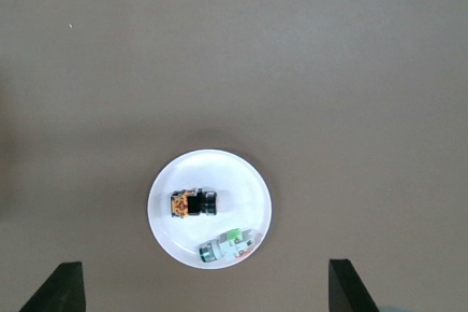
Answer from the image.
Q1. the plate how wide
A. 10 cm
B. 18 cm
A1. B. 18 cm

